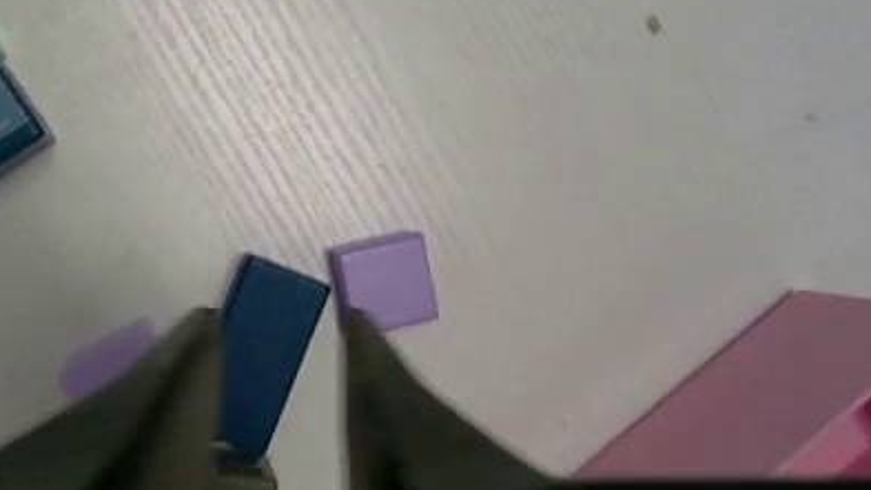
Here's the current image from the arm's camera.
Question: If I add a logo on one half, which half makes it overlap the dark blue block at (273,309), right or left?
Answer: Left.

Question: To slide the dark blue block at (273,309) toward the centre of the photo, which side of it should I push, left or right?
Answer: Left.

